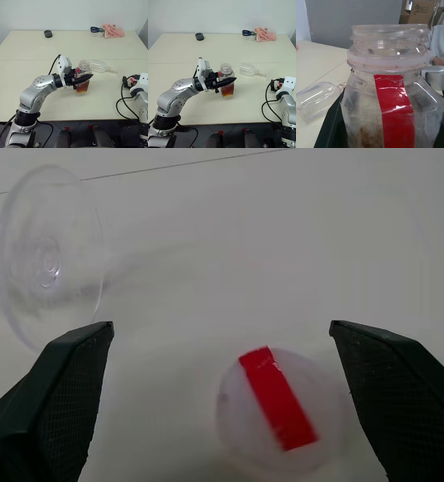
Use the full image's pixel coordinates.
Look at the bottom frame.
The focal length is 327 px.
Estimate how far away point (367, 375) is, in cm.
8.2
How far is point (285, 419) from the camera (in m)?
0.096
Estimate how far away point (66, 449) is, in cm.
6.6
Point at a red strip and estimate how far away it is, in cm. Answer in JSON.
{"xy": [279, 407], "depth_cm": 9.8}
